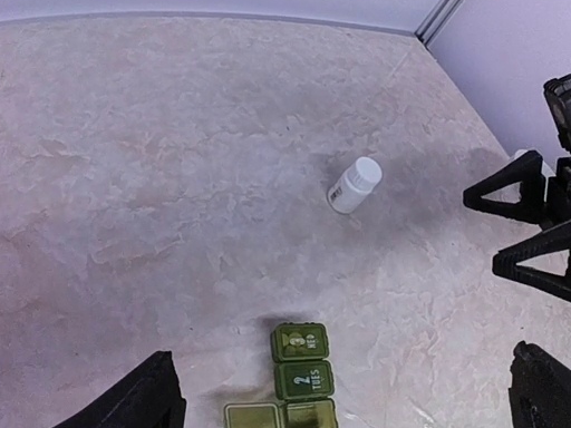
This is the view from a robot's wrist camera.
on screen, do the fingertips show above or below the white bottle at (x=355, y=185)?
below
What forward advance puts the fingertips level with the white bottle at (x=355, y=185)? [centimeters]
27.0
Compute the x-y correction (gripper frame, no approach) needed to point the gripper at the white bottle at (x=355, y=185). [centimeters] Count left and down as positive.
-1.4, 8.1
